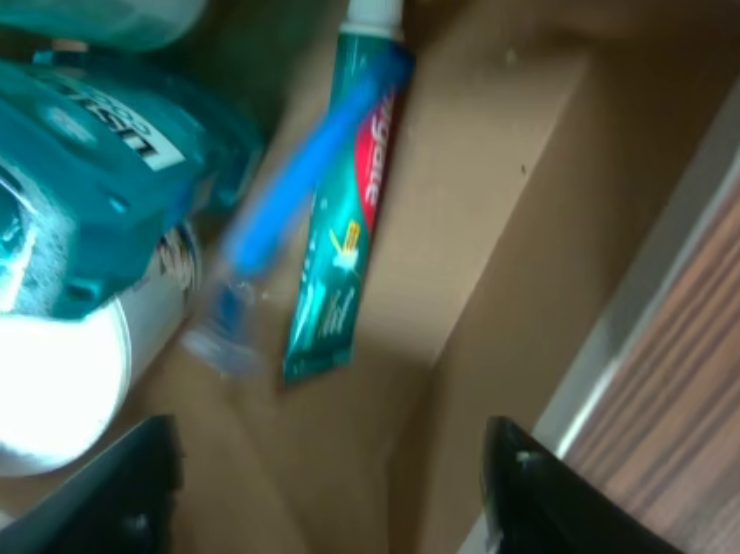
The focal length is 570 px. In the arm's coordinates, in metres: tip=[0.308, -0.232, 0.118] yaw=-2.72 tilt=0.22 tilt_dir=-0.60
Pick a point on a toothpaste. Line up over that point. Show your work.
Toothpaste: pixel (350, 189)
Going straight down, the gripper lands at: (366, 258)
Gap right in the image ≈ -0.006 m
Gap up in the image ≈ 0.025 m
Image right, in the arm's axes = (cos(yaw), sin(yaw)) = (cos(-2.72), sin(-2.72)) = (-0.912, -0.409)
Image up, in the arm's axes = (-sin(yaw), cos(yaw)) = (0.409, -0.912)
Move = gap right × image right + gap up × image up = -0.006 × (-0.912, -0.409) + 0.025 × (0.409, -0.912) = (0.016, -0.020) m
Target = tip + move = (0.308, -0.232) + (0.016, -0.020) = (0.324, -0.252) m
Distance to move = √(0.016² + (-0.020)²) = 0.026 m
Already lined up (within 0.02 m)? 0.026 ≥ 0.02, so no
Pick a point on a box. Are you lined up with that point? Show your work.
Box: pixel (583, 231)
Going straight down, the gripper lands at: (366, 258)
Gap right in the image ≈ 0.058 m
Gap up in the image ≈ 0.022 m
Image right, in the arm's axes = (cos(yaw), sin(yaw)) = (cos(-2.72), sin(-2.72)) = (-0.912, -0.409)
Image up, in the arm's axes = (-sin(yaw), cos(yaw)) = (0.409, -0.912)
Move = gap right × image right + gap up × image up = 0.058 × (-0.912, -0.409) + 0.022 × (0.409, -0.912) = (-0.044, -0.044) m
Target = tip + move = (0.308, -0.232) + (-0.044, -0.044) = (0.264, -0.276) m
Distance to move = √((-0.044)² + (-0.044)²) = 0.062 m
Lined up (within 0.02 m)? 0.062 ≥ 0.02, so no
